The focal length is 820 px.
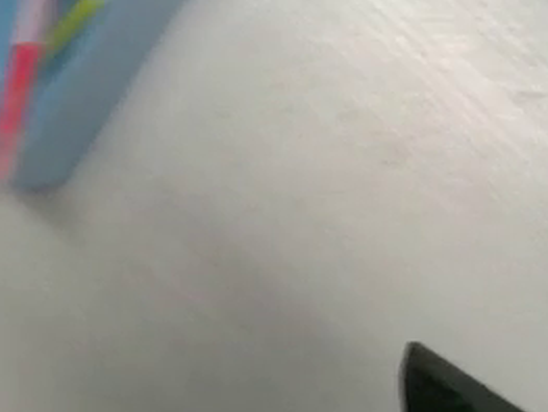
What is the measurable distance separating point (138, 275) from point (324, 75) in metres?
0.104

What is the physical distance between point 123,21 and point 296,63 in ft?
0.235

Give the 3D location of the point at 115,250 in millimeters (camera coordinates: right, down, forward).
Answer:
(-62, 18, 317)

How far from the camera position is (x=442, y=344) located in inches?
12.19

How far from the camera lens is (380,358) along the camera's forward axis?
31.2 cm

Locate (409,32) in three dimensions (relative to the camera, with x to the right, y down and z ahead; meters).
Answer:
(0.048, -0.062, 0.302)

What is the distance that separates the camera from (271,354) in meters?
0.315

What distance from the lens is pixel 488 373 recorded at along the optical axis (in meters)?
0.309

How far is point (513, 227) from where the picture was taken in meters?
0.304

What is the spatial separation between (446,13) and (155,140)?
0.380 ft

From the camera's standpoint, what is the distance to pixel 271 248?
0.312m

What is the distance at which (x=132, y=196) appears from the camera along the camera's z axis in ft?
1.033

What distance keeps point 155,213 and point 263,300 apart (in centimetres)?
5.4

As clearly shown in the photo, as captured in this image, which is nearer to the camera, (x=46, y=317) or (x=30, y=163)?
(x=30, y=163)

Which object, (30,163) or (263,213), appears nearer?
(30,163)

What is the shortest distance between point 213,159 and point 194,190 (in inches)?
0.55

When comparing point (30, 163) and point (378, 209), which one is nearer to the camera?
point (30, 163)

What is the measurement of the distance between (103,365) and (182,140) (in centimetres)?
9.5

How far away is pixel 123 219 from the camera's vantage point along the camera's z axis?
0.316m

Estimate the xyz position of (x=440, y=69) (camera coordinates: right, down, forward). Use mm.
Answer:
(60, -49, 302)

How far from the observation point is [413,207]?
1.006 feet
